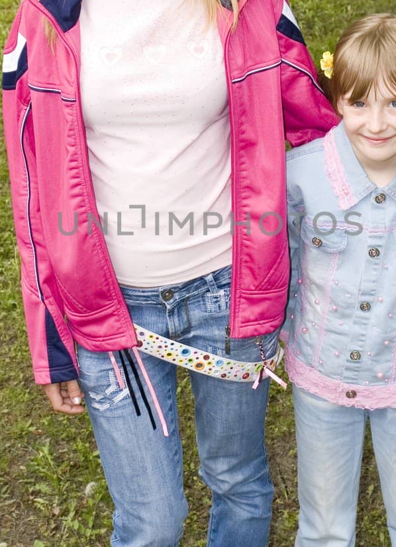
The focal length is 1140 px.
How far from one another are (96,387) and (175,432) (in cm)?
24

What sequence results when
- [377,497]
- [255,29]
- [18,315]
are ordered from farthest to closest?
[18,315]
[377,497]
[255,29]

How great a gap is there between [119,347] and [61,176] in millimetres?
452

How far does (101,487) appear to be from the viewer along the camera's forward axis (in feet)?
14.5

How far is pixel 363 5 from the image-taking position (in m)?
8.15

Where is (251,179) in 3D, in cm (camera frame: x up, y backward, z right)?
(23, -279, 13)

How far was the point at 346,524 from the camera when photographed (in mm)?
3218

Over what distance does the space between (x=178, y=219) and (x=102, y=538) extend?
1814mm

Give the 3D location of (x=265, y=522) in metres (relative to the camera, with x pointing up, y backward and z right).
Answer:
(-0.69, -3.18, 0.19)

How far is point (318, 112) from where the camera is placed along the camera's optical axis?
3014 mm

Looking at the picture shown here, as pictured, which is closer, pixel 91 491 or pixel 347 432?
pixel 347 432

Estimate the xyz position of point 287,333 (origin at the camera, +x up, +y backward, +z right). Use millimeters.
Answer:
(-165, -3173, 247)

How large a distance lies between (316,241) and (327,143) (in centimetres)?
26

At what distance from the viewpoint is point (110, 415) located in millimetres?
2924

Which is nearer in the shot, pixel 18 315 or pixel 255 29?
pixel 255 29

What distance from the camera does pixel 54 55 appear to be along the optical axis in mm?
2695

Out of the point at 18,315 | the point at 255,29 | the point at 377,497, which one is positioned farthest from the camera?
the point at 18,315

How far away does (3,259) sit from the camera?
19.4 feet

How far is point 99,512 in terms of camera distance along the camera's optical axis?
14.2 ft

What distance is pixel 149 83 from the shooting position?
2.69 metres

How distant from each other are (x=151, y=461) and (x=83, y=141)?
2.73ft

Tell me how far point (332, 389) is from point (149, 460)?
0.52 metres
